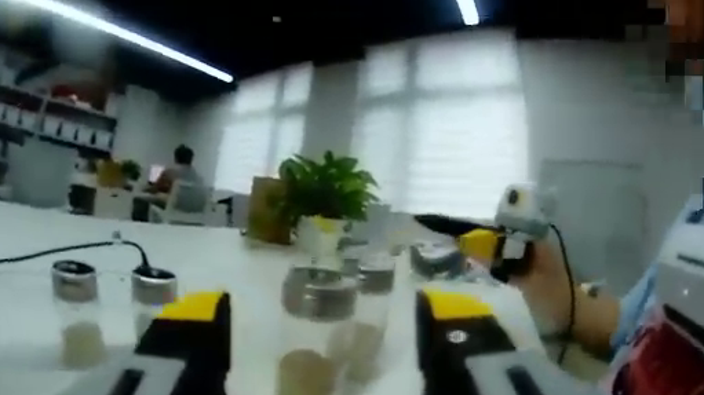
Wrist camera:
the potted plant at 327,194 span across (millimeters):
347
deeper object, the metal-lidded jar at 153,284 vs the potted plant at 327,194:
potted plant
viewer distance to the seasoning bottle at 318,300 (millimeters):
174
